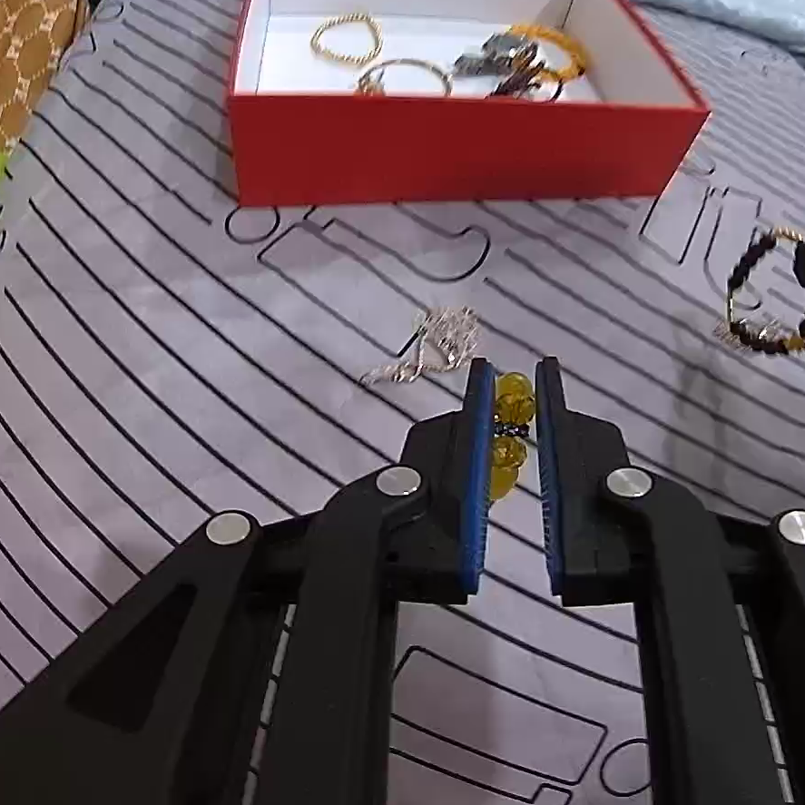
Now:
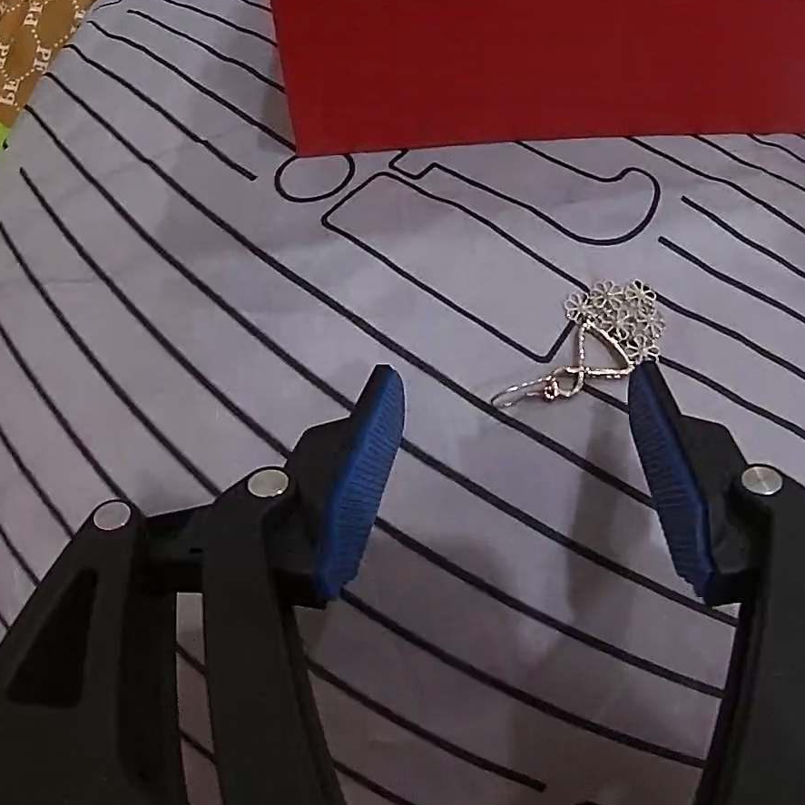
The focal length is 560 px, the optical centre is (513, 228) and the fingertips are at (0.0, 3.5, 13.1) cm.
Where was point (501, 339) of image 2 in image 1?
[371, 343]
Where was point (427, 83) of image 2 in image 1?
[331, 166]
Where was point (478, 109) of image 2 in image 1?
[368, 182]
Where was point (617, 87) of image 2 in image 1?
[473, 169]
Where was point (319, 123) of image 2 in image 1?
[258, 187]
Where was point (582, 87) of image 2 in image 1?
[439, 171]
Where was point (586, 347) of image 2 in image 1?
[425, 350]
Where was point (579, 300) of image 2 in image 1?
[423, 320]
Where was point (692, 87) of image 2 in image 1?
[530, 168]
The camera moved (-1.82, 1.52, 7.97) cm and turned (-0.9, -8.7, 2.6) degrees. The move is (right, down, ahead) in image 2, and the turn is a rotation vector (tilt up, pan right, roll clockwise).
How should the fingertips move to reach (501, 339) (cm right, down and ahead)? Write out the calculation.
Same point in image 1: (371, 343)
Lens distortion: too large to triangulate
Estimated depth ≈ 14.0 cm
Right of the camera = (x − centre x) × depth ÷ focal length = (501 − 513) × 14.0 ÷ 560 = -0.3 cm
Down from the camera = (y − centre y) × depth ÷ focal length = (339 − 228) × 14.0 ÷ 560 = 2.8 cm
From the fingertips = (right, down, depth) − fingertips = (-0.3, 2.8, 14.0) − (0.0, 3.5, 13.1) = (-0.3, -0.7, 0.9) cm
Between the fingers? maybe
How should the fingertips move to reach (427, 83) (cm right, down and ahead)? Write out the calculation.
Same point in image 1: (331, 166)
Lens distortion: small
With the camera's turn undone = (331, 166) rotated by (0.9, 8.7, -2.6) degrees = (418, 166)
Shift in y = 166 − 83 = 83 px
Pixels from centre = 166 − 228 = -62 px
Depth = (focal length × move down − pixels from centre × move ahead) ÷ shift = (560 × 1.52 − (-62) × 7.97) ÷ 83 = (851.2 − (-494.14)) ÷ 83 = 1345.34 ÷ 83 = 16.2 cm
Right of the camera = (x − centre x) × depth ÷ focal length = (427 − 513) × 16.2 ÷ 560 = -2.5 cm
Down from the camera = (y − centre y) × depth ÷ focal length = (83 − 228) × 16.2 ÷ 560 = -4.2 cm
From the fingertips = (right, down, depth) − fingertips = (-2.5, -4.2, 16.2) − (0.0, 3.5, 13.1) = (-2.5, -7.7, 3.1) cm
Between the fingers? no
